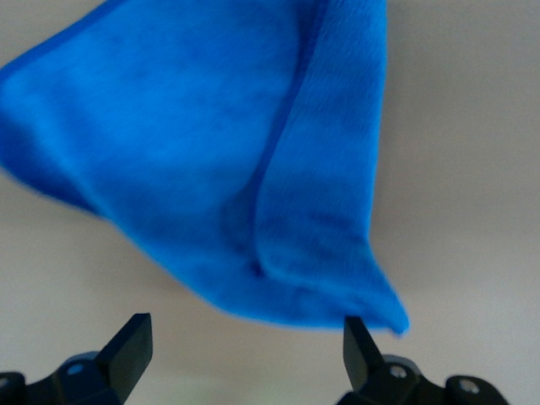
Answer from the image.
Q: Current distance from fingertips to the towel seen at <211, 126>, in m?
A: My estimate: 0.116 meters.
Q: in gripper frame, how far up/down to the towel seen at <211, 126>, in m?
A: Go 0.102 meters up.
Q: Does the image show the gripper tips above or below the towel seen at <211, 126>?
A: The gripper tips appear below the towel seen at <211, 126> in the image.
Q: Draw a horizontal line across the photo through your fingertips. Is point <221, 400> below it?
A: Yes.
